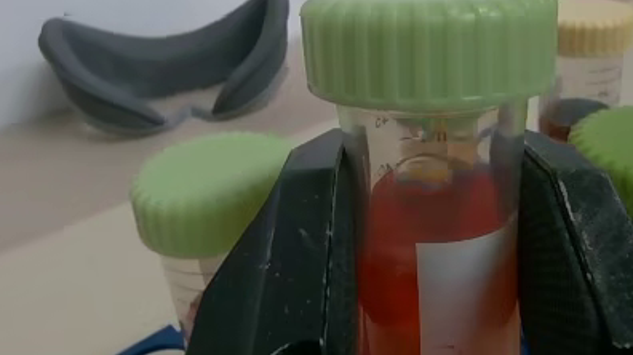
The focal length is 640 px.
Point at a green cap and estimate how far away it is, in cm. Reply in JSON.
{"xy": [414, 43], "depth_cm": 6.9}
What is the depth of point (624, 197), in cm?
12.3
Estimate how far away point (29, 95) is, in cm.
48.6
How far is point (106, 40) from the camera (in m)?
0.487
